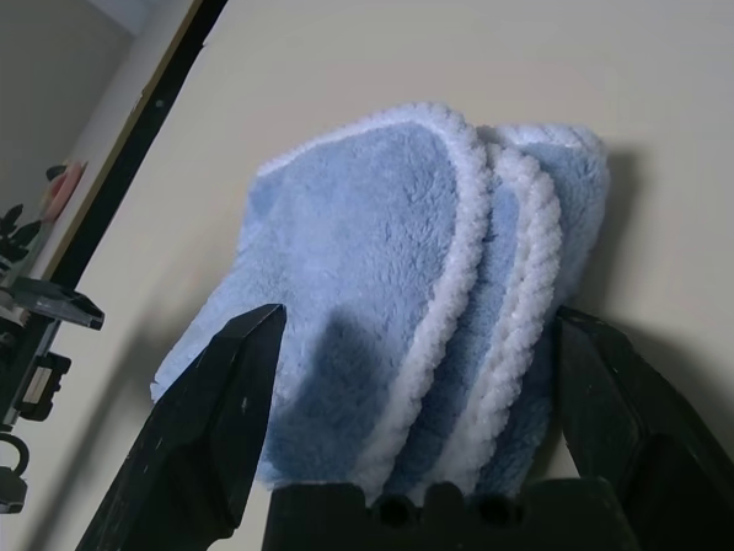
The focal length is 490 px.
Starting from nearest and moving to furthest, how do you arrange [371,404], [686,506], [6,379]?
[686,506] → [371,404] → [6,379]

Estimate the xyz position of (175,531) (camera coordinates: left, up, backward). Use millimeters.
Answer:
(30, -40, -74)

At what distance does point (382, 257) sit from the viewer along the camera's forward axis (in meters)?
0.130

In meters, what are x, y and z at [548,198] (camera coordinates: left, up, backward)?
(-0.042, 0.018, -0.113)

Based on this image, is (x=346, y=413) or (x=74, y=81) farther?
(x=74, y=81)

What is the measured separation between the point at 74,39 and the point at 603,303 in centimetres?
208.7

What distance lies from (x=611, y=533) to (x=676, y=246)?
0.274 ft

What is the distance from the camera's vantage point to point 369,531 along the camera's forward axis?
6.1 cm

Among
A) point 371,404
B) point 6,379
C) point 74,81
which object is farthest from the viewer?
point 74,81

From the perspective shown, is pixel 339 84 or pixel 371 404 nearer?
pixel 371 404

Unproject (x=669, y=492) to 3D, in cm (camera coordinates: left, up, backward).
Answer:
(-4.7, -3.4, -7.6)

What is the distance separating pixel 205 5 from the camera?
3.893 feet

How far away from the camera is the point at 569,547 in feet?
0.190

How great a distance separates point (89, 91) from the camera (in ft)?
5.700

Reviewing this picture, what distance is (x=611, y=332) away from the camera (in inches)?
3.87

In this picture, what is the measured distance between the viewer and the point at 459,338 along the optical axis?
0.115 m

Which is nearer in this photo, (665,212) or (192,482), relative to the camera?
(192,482)

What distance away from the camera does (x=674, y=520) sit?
7.5cm

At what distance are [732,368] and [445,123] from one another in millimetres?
88

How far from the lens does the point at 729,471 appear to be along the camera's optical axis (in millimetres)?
70

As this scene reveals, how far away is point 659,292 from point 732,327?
0.017 meters

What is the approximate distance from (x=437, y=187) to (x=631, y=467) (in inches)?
3.07

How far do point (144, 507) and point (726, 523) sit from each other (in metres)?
0.079
